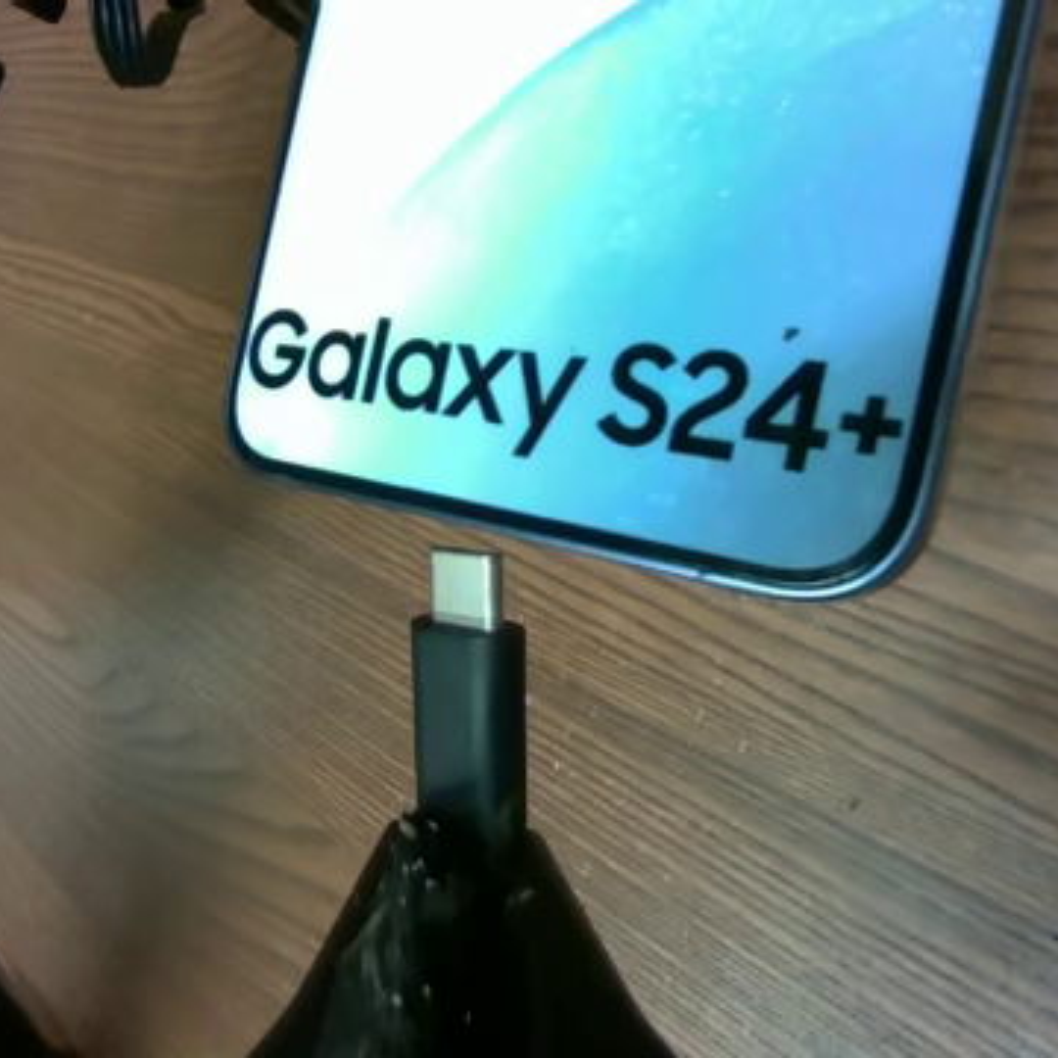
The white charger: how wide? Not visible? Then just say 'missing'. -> missing
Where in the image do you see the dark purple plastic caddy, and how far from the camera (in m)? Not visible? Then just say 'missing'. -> missing
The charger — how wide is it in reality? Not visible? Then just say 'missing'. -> 0.010 m.
